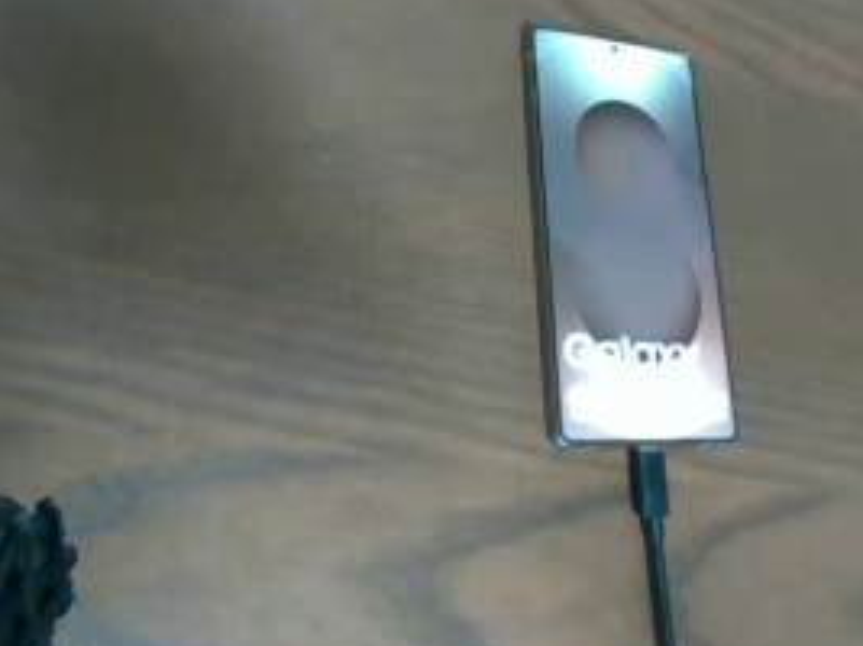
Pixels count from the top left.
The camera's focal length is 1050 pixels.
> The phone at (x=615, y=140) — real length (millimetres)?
roughly 159 millimetres
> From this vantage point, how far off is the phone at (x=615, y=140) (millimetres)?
roughly 412 millimetres
